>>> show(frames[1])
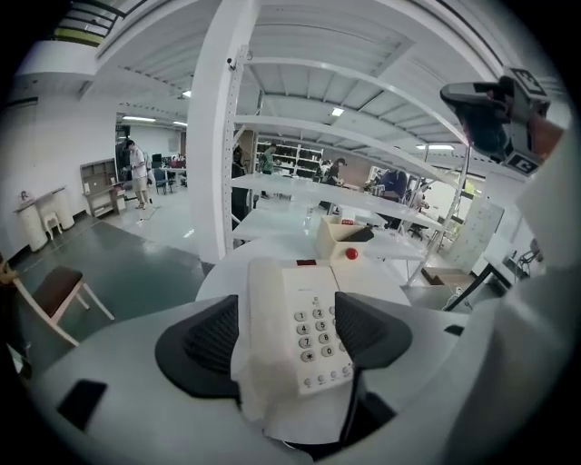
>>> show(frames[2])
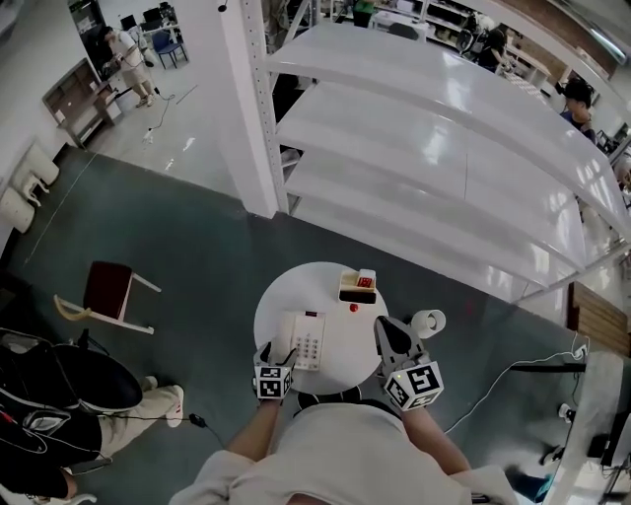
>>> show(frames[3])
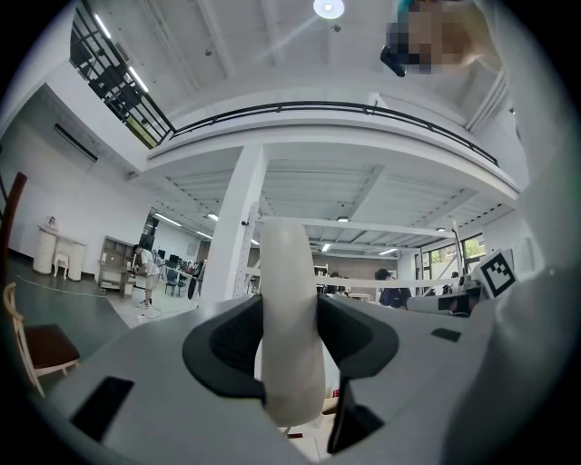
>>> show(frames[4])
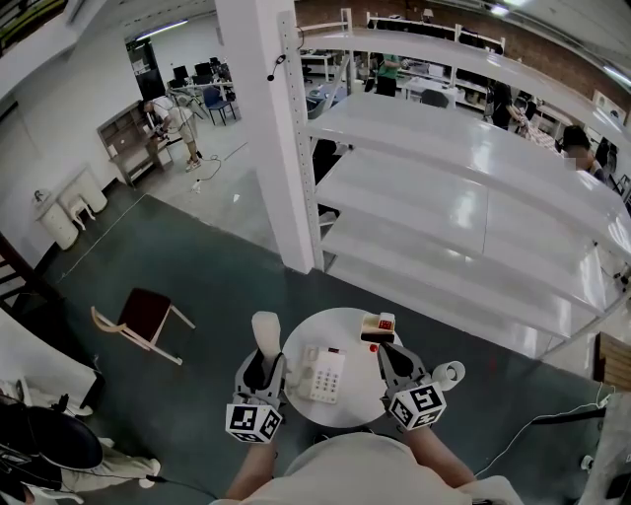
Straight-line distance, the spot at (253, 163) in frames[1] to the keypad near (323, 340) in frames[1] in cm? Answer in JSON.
{"estimate_cm": 149.7}
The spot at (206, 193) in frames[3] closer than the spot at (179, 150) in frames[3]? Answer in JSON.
{"estimate": false}
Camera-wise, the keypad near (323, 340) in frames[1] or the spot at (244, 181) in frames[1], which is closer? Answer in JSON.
{"estimate": "keypad near (323, 340) in frames[1]"}
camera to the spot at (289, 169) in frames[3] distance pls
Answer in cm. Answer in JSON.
{"estimate_cm": 196.4}
